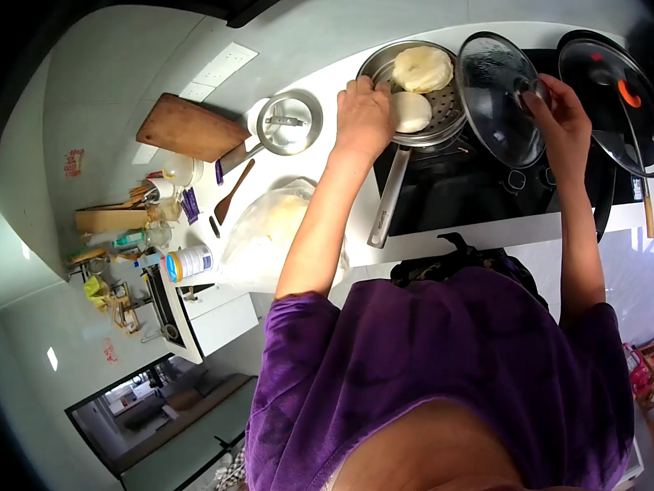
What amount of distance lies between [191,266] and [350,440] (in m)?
0.97

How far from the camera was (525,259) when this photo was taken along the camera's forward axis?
1.08 metres

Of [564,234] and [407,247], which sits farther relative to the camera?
[407,247]

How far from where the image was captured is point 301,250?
1.018ft

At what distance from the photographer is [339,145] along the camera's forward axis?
10.97 inches

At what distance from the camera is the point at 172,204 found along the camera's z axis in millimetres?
1130

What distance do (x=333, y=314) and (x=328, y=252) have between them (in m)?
0.08

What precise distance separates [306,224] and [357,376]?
0.19 m

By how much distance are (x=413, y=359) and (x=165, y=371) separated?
6.33m

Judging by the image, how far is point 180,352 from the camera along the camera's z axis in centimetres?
152.1

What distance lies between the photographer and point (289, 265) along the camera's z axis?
32.3 centimetres

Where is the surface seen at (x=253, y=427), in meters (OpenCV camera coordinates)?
(-0.074, 0.166, 0.181)

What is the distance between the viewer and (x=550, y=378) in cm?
12.3

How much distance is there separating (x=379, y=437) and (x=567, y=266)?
0.33m

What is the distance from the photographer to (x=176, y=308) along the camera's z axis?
137.9 cm

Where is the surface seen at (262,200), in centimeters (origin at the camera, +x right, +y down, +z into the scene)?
(-16.6, -11.5, 62.4)

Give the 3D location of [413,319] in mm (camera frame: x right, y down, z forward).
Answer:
(89, 76, 240)

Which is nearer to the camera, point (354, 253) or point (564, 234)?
point (564, 234)

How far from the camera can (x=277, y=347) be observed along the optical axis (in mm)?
256

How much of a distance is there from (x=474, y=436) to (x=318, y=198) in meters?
0.29
